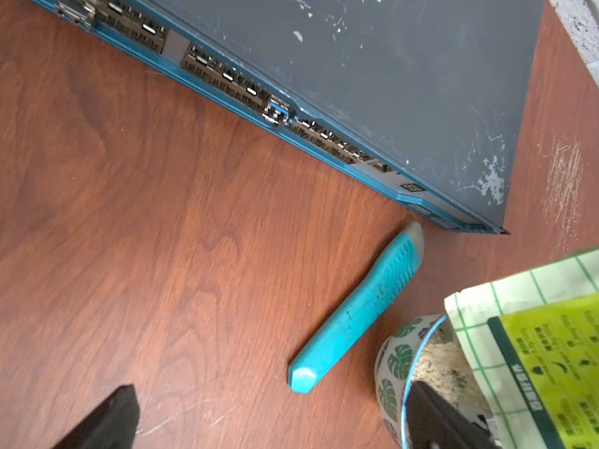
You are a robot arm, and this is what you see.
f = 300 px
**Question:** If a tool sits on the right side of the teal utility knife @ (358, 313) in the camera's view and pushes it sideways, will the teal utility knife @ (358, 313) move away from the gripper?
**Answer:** no

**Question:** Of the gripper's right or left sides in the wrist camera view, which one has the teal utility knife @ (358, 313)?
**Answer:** right

